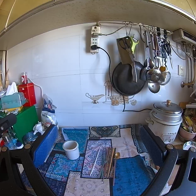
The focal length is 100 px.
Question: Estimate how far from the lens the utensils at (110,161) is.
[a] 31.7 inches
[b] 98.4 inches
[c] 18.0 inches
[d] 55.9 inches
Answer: c

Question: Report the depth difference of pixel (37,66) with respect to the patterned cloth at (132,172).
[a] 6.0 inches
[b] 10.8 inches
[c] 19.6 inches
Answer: b

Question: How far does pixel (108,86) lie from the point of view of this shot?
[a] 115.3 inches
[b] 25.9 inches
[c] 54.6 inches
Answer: b

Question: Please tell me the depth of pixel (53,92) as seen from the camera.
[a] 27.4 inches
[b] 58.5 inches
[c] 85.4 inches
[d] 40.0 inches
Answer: a

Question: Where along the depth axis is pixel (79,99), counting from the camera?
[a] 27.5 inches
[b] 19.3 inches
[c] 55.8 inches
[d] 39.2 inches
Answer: a

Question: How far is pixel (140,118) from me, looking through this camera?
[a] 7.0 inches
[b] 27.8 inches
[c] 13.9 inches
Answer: b

